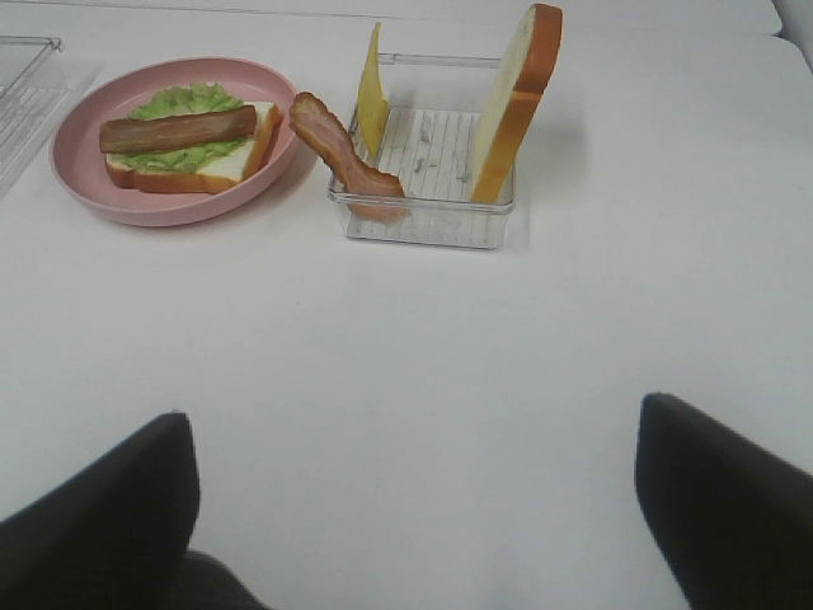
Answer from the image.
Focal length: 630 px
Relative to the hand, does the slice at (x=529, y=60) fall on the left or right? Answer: right
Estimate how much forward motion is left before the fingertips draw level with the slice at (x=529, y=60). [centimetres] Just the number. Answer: 32.4
